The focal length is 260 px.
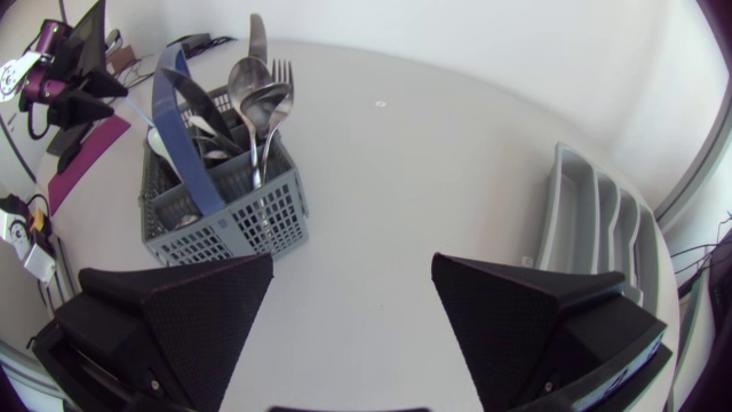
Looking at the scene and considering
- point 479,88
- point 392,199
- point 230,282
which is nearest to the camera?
point 230,282

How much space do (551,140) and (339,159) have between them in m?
0.461

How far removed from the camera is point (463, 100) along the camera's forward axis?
20.17 inches

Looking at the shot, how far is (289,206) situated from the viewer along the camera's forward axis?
0.755 ft

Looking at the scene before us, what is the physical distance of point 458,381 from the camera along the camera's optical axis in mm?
192

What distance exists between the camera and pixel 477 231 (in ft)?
0.998

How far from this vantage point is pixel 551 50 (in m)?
0.430

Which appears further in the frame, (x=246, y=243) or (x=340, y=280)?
(x=340, y=280)

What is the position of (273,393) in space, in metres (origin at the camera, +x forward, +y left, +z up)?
(0.186, 0.079, -0.192)

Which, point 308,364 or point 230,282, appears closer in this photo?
point 230,282

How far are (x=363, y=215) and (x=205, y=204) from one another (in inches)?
7.62

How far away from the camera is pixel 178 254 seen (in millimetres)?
188

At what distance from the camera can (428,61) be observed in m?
0.634

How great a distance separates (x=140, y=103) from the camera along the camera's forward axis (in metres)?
0.568

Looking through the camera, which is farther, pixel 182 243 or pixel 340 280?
pixel 340 280

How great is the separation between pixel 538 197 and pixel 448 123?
21.1cm

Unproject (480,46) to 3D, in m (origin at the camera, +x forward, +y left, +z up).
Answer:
(0.531, -0.319, 0.373)

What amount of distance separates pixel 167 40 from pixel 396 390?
1797 mm

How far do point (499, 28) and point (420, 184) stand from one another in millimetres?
486

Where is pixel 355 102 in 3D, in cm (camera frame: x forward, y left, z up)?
(49.0, 0.1, 17.7)

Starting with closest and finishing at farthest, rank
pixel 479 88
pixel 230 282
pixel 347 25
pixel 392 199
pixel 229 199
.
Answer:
1. pixel 230 282
2. pixel 229 199
3. pixel 392 199
4. pixel 479 88
5. pixel 347 25

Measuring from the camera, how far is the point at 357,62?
0.625m

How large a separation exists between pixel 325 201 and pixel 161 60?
254 millimetres
